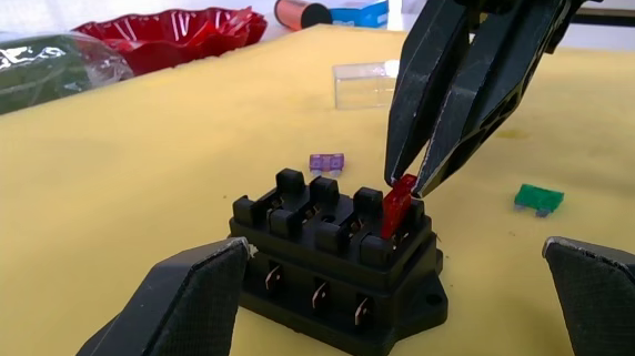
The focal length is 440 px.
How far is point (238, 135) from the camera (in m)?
0.290
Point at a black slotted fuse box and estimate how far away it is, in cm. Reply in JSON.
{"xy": [349, 287], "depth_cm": 13.2}
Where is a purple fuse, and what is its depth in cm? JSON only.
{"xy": [331, 163], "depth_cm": 23.9}
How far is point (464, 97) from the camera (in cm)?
11.5
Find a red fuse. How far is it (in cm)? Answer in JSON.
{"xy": [397, 201], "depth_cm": 12.8}
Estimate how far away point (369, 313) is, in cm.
13.3
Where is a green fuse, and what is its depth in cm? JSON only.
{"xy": [544, 201], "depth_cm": 19.6}
